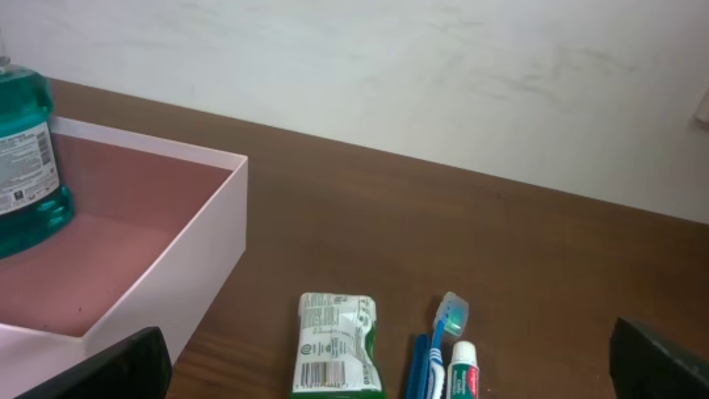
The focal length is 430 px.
With x increasing to the right across the image, is the x-coordinate of the toothbrush @ <453, 309> greater than that of the green soap packet @ <338, 385>? Yes
Would shifting the toothbrush @ <453, 309> to the right, in the camera's view, reduce its clearance from the green soap packet @ <338, 385>? No
Suppose a robot must pull the bottle @ <13, 194>, not push it, so it ends up further off-centre in the image. Which side of the bottle @ <13, 194> should the gripper hold, right or left? Left
Taking rightward in the camera view as positive, is the sideways position of the bottle @ <13, 194> minus that of the gripper negative or positive? Negative
